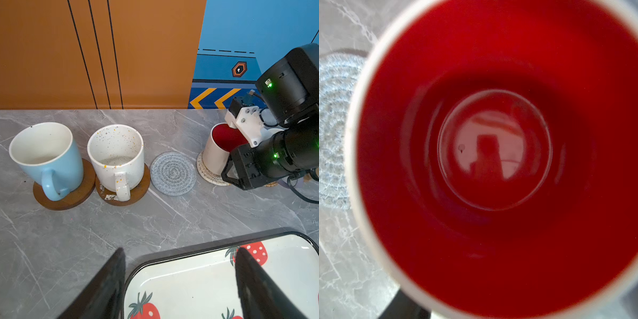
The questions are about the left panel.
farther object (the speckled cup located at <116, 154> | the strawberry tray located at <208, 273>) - The speckled cup
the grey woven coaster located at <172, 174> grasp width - 10.3 centimeters
